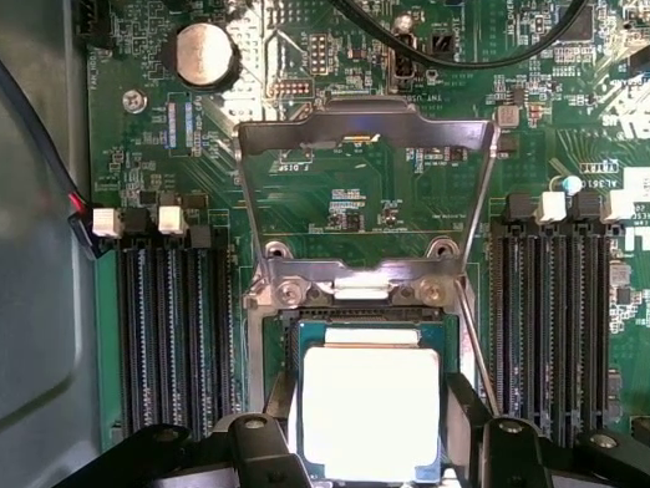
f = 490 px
the depth at the spot at pixel (x=113, y=336)? [cm] A rough figure will do. Return JSON. Answer: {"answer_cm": 17}
Tell me the distance from the viewpoint to the spot at pixel (x=304, y=257). [cm] A rough figure will do. Return JSON. Answer: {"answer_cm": 17}
Please identify which of the spot at pixel (x=423, y=169) and the spot at pixel (x=431, y=443) is nearest the camera. Return JSON. Answer: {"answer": "spot at pixel (x=431, y=443)"}
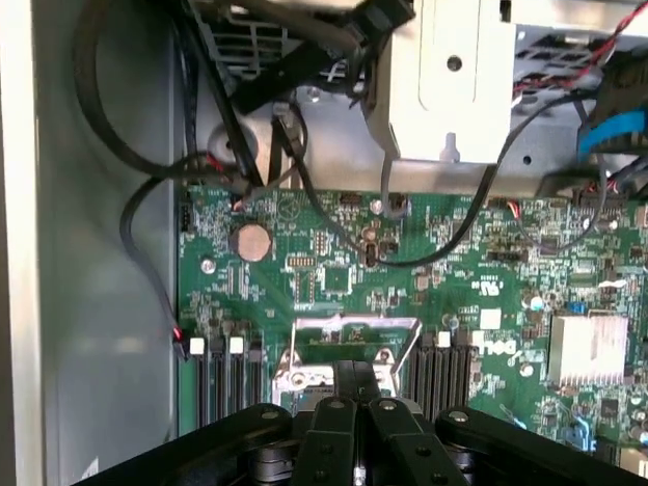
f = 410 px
the depth at the spot at pixel (x=372, y=68)? [cm] A rough figure will do. Return JSON. Answer: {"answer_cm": 17}
Tell me the distance from the viewpoint to the spot at pixel (x=162, y=311). [cm] A rough figure will do. Return JSON. Answer: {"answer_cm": 20}
Please identify which of the spot at pixel (x=326, y=180) and the spot at pixel (x=407, y=27) is nearest the camera. Return JSON. Answer: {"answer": "spot at pixel (x=407, y=27)"}
